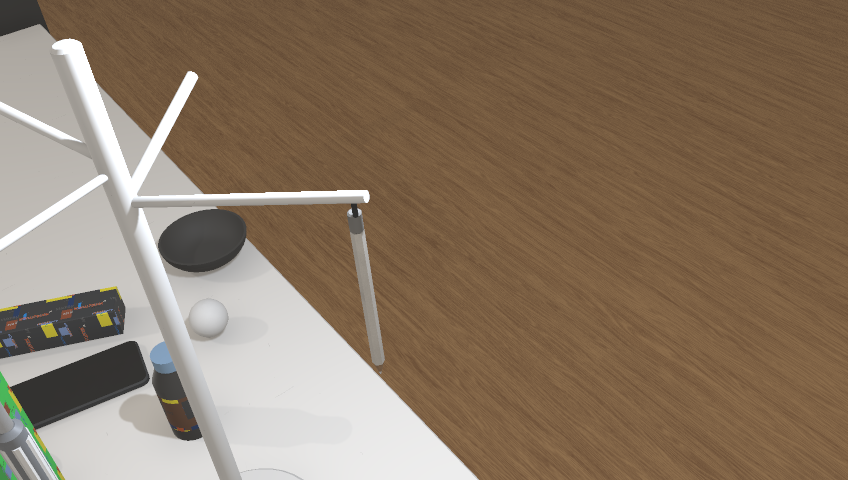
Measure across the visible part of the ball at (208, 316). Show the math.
Real size ≈ 4.0 cm
Edges: (208, 299), (208, 336)
Apparent size = 336 − 299 = 37 px
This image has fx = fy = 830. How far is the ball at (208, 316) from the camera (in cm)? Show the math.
Distance from the camera = focal length × real size ÷ apparent size = 830 × 4.0 ÷ 37 = 89.7 cm
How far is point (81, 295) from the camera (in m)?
0.949
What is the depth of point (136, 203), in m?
0.491
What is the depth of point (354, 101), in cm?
270.7
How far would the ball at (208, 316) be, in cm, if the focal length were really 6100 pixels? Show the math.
Distance from the camera = focal length × real size ÷ apparent size = 6100 × 4.0 ÷ 37 = 659.5 cm
